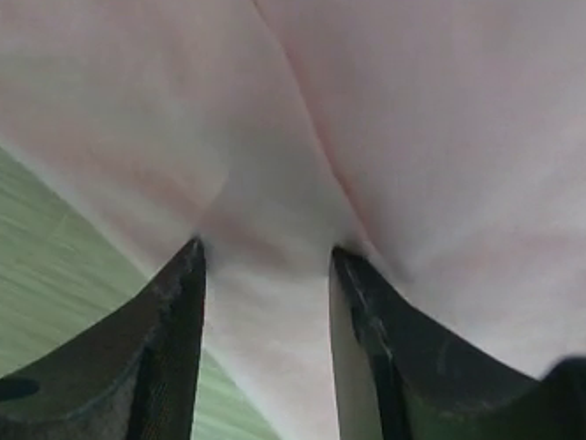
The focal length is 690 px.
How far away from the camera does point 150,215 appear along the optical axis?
147mm

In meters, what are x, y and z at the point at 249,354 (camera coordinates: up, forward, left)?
(-0.032, 0.170, 0.011)

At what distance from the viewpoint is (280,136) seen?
13.8 centimetres

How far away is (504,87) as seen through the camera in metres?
0.136

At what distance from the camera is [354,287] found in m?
0.117

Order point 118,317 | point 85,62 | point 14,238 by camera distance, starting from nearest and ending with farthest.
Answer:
point 118,317
point 85,62
point 14,238

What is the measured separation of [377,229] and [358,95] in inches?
1.24

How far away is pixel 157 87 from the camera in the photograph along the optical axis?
0.427ft

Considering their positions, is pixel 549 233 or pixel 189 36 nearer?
pixel 189 36

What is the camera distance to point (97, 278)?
159mm

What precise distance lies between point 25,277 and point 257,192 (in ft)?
0.192

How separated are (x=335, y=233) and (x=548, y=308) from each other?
2.26 inches

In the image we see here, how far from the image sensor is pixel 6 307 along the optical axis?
0.163 meters

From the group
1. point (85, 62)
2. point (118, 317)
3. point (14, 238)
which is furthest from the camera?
point (14, 238)

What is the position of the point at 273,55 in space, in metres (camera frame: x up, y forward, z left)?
(0.031, 0.130, 0.004)

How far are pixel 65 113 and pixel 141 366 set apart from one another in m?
0.067

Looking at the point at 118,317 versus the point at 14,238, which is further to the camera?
the point at 14,238

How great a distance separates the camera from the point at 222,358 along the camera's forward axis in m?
0.171

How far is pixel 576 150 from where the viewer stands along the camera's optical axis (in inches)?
5.67

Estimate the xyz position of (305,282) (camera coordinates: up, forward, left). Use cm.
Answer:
(-1.4, 15.8, -0.3)

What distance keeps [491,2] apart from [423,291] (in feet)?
0.221

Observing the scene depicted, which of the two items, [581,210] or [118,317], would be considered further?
[581,210]

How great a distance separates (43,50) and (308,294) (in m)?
0.078
